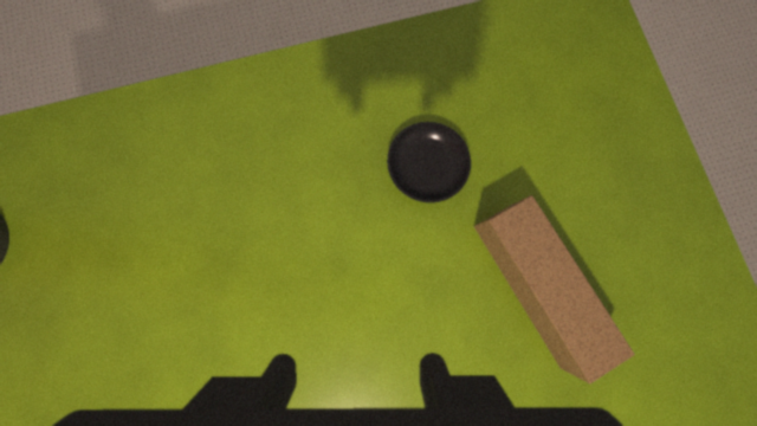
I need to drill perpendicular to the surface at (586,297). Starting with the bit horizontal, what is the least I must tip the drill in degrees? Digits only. 90
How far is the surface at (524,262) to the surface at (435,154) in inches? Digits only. 5.7
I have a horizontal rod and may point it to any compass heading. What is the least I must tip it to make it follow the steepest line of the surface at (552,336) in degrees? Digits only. 90
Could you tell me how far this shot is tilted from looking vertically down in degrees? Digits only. 9
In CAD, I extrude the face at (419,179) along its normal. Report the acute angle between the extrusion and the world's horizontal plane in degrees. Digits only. 89
